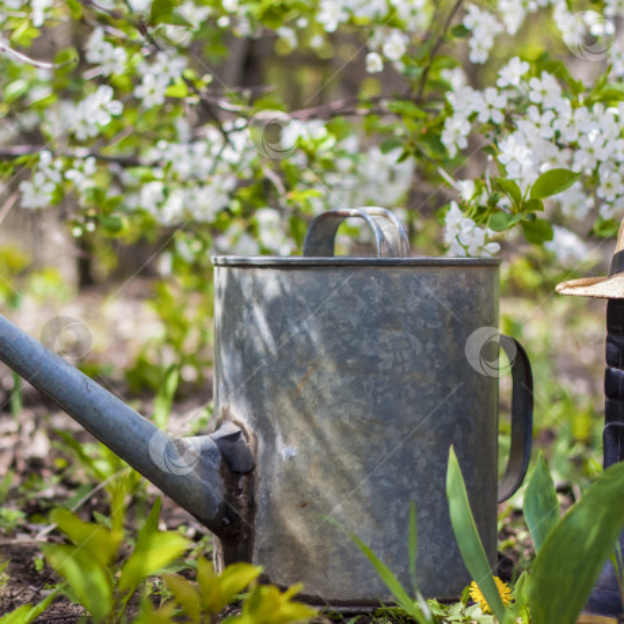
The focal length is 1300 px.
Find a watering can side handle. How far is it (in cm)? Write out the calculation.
Location: (518, 418)
Edge pixels: (509, 498), (521, 343)
Apparent size = sqrt((521 - 509)**2 + (498 - 343)**2) = 155 px
Physical size ~ 14.0 cm
Distance = focal length * physical size / apparent size = 1300 * 14.0 / 155 = 117.4 cm
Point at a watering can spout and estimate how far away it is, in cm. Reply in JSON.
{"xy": [105, 415], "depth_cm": 107.2}
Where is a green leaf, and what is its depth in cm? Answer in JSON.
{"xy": [583, 550], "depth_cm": 92.0}
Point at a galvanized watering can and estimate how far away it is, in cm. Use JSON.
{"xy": [281, 390], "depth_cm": 109.5}
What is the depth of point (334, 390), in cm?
108.2
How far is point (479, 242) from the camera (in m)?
1.212
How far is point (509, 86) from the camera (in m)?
1.300
